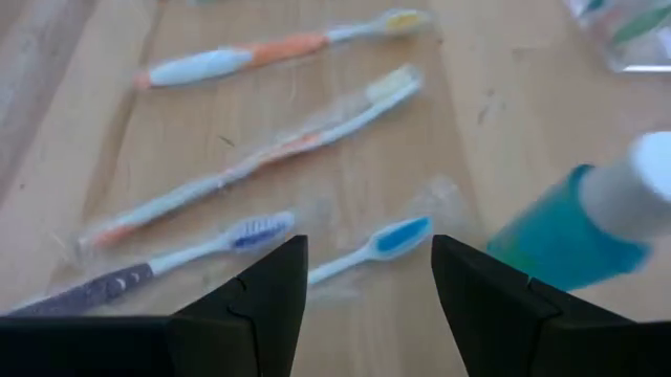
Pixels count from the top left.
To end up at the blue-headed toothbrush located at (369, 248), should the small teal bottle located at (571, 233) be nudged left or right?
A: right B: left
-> B
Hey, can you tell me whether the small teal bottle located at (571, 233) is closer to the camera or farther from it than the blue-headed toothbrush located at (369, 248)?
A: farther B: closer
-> B
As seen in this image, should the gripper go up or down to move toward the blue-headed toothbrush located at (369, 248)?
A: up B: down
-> B
